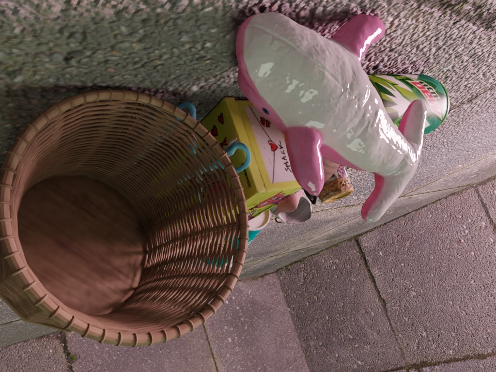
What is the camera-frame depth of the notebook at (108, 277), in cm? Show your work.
Edges: (98, 231), (99, 317)
Real size across the view: about 15.6 cm
Apparent size = sqrt((99 - 98)^2 + (317 - 231)^2) = 86 px
Focal length: about 470 px
Distance = focal length * real size / apparent size = 470 * 15.6 / 86 = 85.3 cm
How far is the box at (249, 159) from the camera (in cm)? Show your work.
Edges: (221, 100), (269, 220)
Real size across the view: about 16.6 cm
Apparent size = sqrt((269 - 221)^2 + (220 - 100)^2) = 129 px
Distance = focal length * real size / apparent size = 470 * 16.6 / 129 = 60.5 cm
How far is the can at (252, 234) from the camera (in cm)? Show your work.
Edges: (211, 265), (270, 212)
Real size across the view: about 15.2 cm
Apparent size = sqrt((270 - 211)^2 + (265 - 212)^2) = 79 px
Distance = focal length * real size / apparent size = 470 * 15.2 / 79 = 90.4 cm
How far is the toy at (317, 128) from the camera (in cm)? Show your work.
Edges: (270, 11), (376, 221)
Real size across the view: about 23.8 cm
Apparent size = sqrt((376 - 270)^2 + (221 - 11)^2) = 235 px
Distance = focal length * real size / apparent size = 470 * 23.8 / 235 = 47.6 cm
